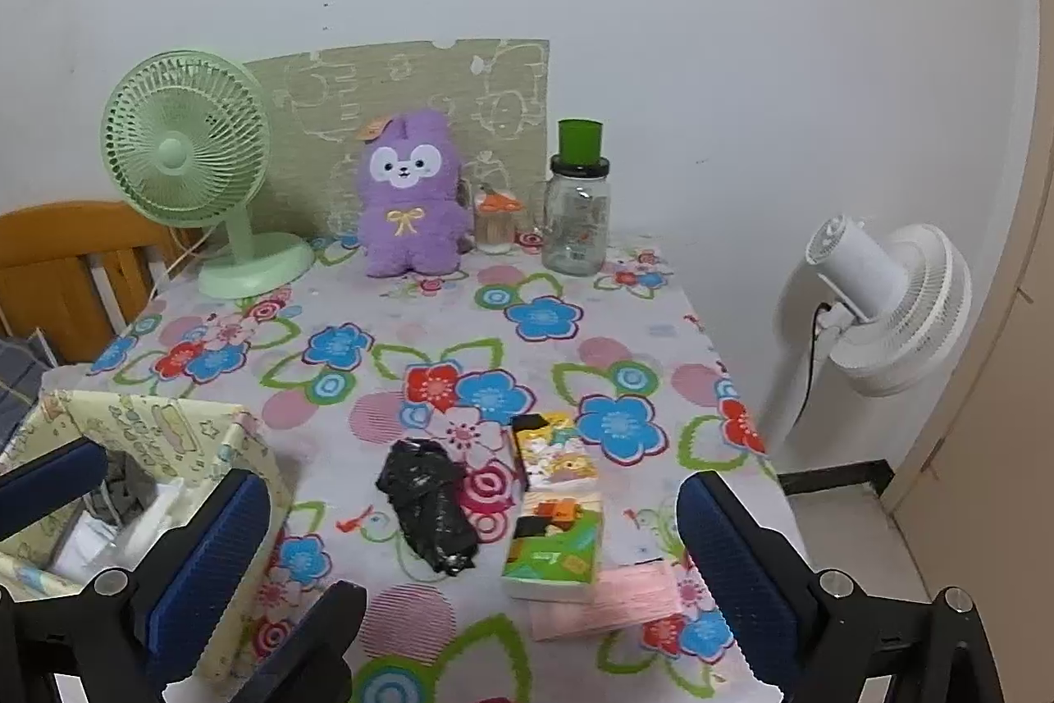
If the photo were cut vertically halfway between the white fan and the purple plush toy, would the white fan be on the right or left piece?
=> right
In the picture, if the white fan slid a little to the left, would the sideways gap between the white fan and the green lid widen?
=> no
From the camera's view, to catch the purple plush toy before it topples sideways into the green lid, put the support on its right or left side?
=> right
